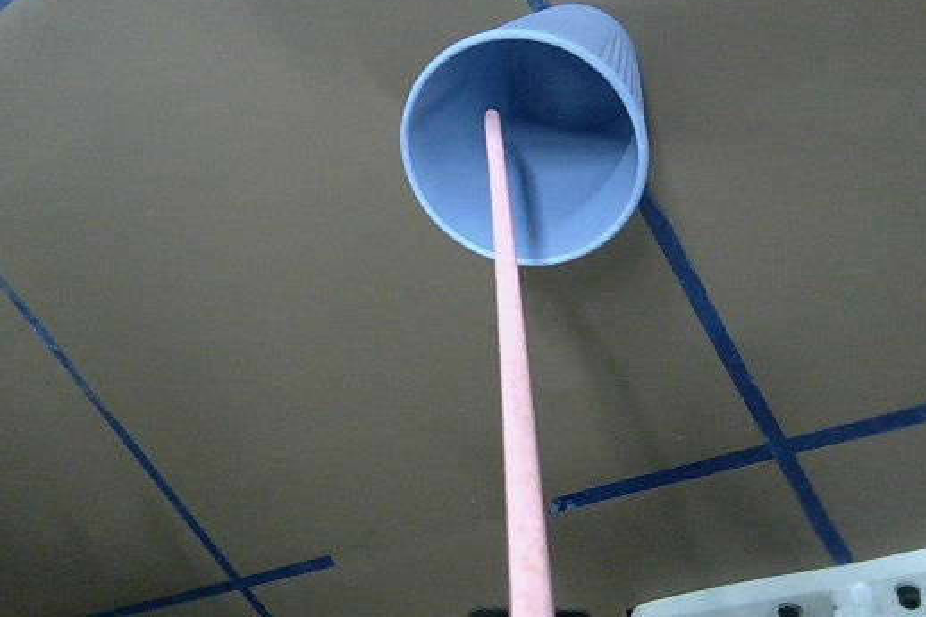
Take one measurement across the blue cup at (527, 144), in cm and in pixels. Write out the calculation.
Physical span: about 8.5 cm
Edge pixels: (410, 183), (642, 106)
Apparent span = sqrt((642 - 410)^2 + (183 - 106)^2) = 244 px
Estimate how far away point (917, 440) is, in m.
0.390
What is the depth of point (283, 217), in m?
0.446
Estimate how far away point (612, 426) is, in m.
0.440
